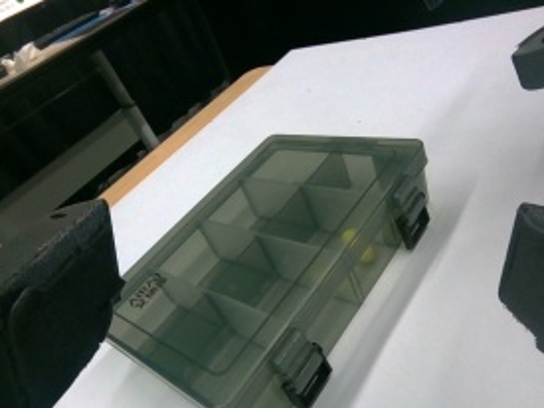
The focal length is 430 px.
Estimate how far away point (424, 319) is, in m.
0.226
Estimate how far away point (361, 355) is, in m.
0.225
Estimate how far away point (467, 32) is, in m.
0.479
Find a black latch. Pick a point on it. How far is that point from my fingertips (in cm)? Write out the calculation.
Where the fingertips would meet: pixel (317, 262), depth ≈ 11.2 cm
Black latch: pixel (301, 363), depth ≈ 19.9 cm
Ahead = object depth - fingertip depth = 19.9 - 11.2 = 8.7 cm
Right of the fingertips ≈ 0.1 cm
Down from the fingertips ≈ 5.2 cm
Total distance = sqrt(ahead^2 + right^2 + down^2) = sqrt(8.7^2 + 0.1^2 + 5.2^2) = 10.1 cm
